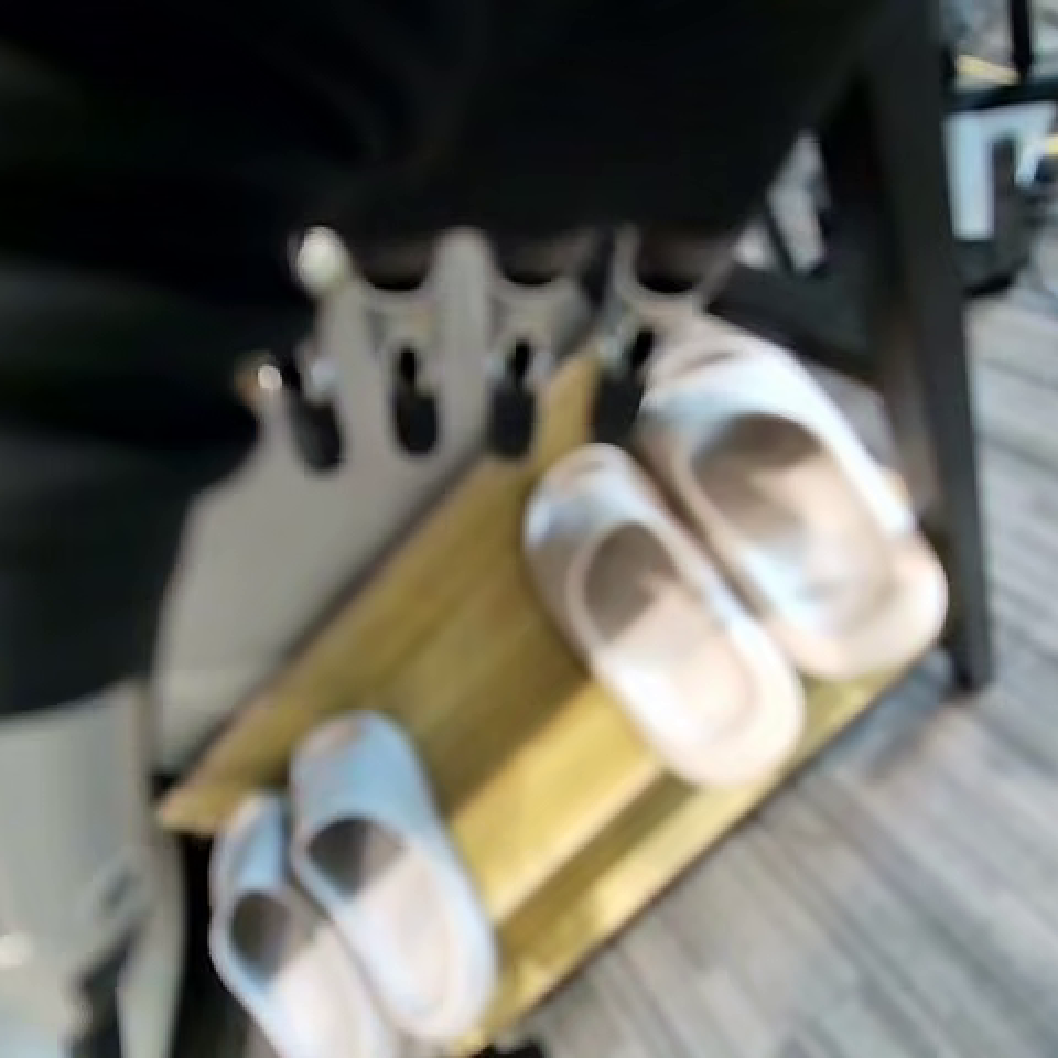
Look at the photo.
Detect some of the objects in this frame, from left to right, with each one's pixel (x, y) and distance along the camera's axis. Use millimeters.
1. white slipper: [272, 948], 496 mm
2. white slipper: [373, 847], 500 mm
3. wooden shoe rack: [565, 825], 451 mm
4. white slipper: [651, 618], 440 mm
5. white slipper: [776, 481], 422 mm

